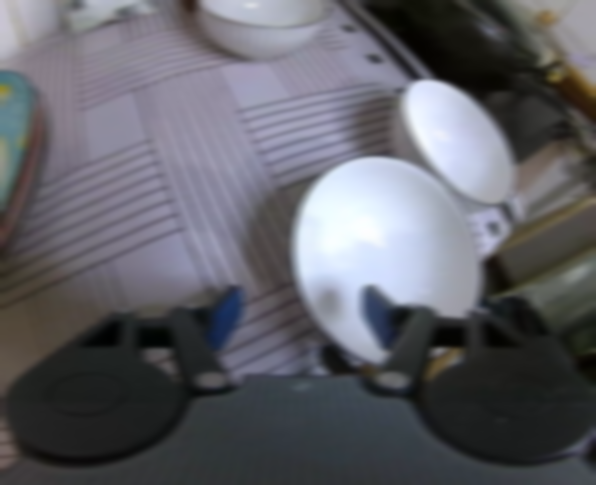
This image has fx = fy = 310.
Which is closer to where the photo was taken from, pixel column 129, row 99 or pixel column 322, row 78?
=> Pixel column 129, row 99 is in front.
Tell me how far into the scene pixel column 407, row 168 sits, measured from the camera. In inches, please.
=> I'd estimate 6.5in.
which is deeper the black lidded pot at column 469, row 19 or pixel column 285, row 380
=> The black lidded pot at column 469, row 19, it's more distant.
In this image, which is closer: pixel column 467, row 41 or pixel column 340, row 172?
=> Pixel column 340, row 172 is the nearer one.
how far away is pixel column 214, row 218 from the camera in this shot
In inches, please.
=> The camera is 7.7in from pixel column 214, row 218.
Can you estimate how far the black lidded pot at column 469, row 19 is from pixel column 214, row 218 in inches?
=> Roughly 14.5in.
